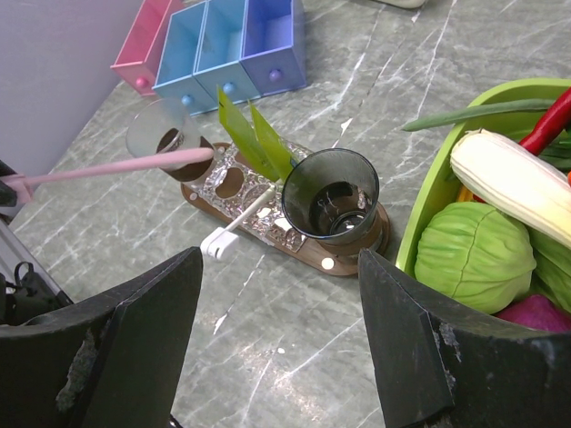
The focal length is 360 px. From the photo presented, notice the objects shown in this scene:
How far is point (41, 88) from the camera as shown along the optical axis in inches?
26.00

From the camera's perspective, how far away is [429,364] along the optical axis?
7.1cm

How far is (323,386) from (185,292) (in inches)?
11.41

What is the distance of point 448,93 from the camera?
44.0 centimetres

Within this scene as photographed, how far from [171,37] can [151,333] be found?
2.011ft

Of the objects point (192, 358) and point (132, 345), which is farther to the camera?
point (192, 358)

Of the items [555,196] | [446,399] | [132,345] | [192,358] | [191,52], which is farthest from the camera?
[191,52]

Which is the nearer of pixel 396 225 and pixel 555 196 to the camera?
pixel 555 196

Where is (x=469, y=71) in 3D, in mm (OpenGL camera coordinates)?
(231, 179, -440)

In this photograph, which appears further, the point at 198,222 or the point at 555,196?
the point at 198,222

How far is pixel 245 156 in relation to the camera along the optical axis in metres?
0.36

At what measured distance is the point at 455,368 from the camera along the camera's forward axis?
0.06 metres

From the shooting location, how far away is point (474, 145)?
0.31 meters

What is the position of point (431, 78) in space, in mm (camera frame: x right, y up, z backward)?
(189, 176, -457)

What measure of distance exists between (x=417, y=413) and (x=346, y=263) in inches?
11.58

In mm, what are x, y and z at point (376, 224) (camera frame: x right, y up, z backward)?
(83, -10, -322)

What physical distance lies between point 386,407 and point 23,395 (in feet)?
0.30

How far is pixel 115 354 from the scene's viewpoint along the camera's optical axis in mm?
79

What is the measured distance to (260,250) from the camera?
45.3cm

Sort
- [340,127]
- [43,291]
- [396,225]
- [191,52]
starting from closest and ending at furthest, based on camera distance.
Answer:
[396,225] → [340,127] → [43,291] → [191,52]

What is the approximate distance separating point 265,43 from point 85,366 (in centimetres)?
60.1

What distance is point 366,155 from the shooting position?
1.471ft

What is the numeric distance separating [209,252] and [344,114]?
291 millimetres
